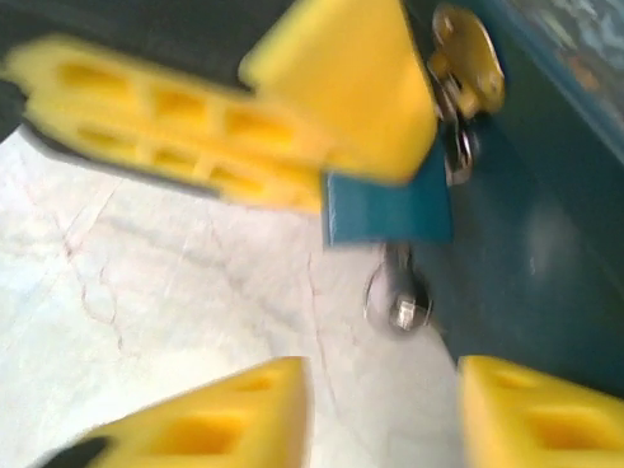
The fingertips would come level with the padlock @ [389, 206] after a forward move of 1.2 cm.
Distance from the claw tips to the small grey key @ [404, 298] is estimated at 1.7 cm.
